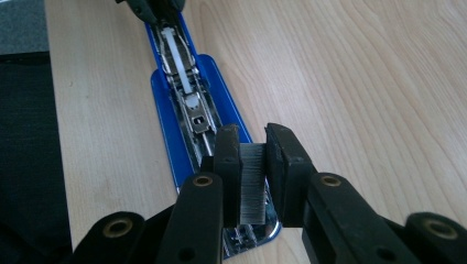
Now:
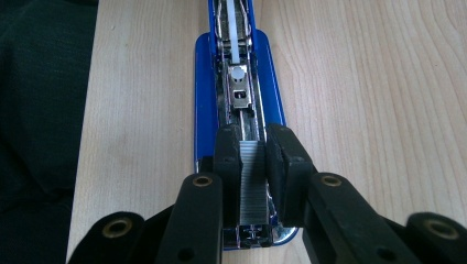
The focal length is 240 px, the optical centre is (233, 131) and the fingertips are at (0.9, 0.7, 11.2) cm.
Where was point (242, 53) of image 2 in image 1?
[193, 81]
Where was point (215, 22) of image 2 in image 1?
[161, 60]
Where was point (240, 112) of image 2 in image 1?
[203, 135]
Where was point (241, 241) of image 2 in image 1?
[229, 248]
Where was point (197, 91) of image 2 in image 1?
[162, 124]
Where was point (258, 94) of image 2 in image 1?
[216, 114]
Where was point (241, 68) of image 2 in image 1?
[194, 96]
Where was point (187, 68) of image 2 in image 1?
[149, 104]
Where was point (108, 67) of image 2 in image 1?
[75, 122]
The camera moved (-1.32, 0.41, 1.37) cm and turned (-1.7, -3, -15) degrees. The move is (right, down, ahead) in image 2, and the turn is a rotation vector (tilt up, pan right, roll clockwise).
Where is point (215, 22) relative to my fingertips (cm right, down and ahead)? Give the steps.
In image 1: (161, 60)
Lens distortion: small
Without the rotation = (161, 60) rotated by (1.7, 3, 15) degrees = (195, 39)
Disparity in x = 195 - 215 = -20 px
Pixels from centre = 195 - 233 = -38 px
Depth = (focal length × move right - pixels from centre × move ahead) / disparity = (240 × (-1.32) - (-38) × 1.37) / (-20) = (-316.8 - (-52.06)) / (-20) = -264.74 / (-20) = 13.2 cm
Right of the camera = (x - centre x) × depth / focal length = (215 - 233) × 13.2 / 240 = -1.0 cm
Down from the camera = (y - centre y) × depth / focal length = (22 - 131) × 13.2 / 240 = -6.0 cm
From the fingertips = (right, down, depth) - fingertips = (-1.0, -6.0, 13.2) - (0.9, 0.7, 11.2) = (-1.9, -6.7, 2.0) cm
Would the fingertips close on that exact spot? no
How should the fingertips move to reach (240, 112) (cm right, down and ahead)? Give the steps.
In image 1: (203, 135)
Lens distortion: small
Without the rotation = (203, 135) rotated by (1.7, 3, 15) degrees = (216, 122)
Disparity in x = 216 - 240 = -24 px
Pixels from centre = 216 - 233 = -17 px
Depth = (focal length × move right - pixels from centre × move ahead) / disparity = (240 × (-1.32) - (-17) × 1.37) / (-24) = (-316.8 - (-23.29)) / (-24) = -293.51 / (-24) = 12.2 cm
Right of the camera = (x - centre x) × depth / focal length = (240 - 233) × 12.2 / 240 = 0.4 cm
Down from the camera = (y - centre y) × depth / focal length = (112 - 131) × 12.2 / 240 = -1.0 cm
From the fingertips = (right, down, depth) - fingertips = (0.4, -1.0, 12.2) - (0.9, 0.7, 11.2) = (-0.5, -1.7, 1.0) cm
Would the fingertips close on that exact spot? maybe
